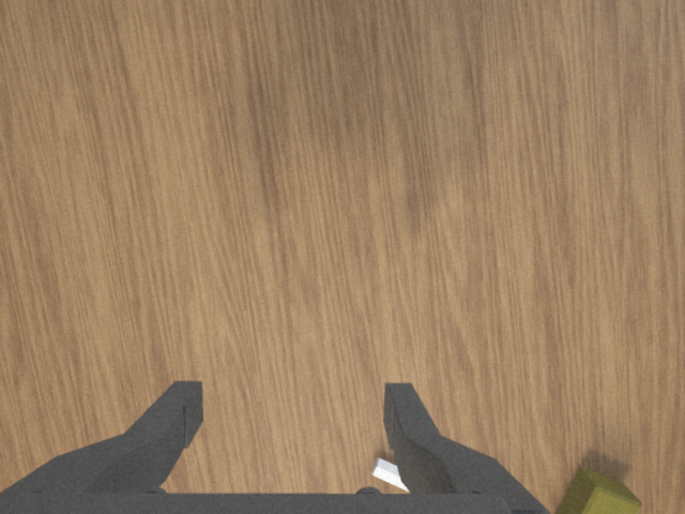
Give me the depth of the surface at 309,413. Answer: about 21.7 cm
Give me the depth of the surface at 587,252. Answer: about 19.9 cm
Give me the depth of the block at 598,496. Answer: about 19.5 cm
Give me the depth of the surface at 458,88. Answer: about 19.3 cm
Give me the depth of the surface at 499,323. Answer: about 20.5 cm
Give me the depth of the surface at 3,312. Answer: about 21.9 cm
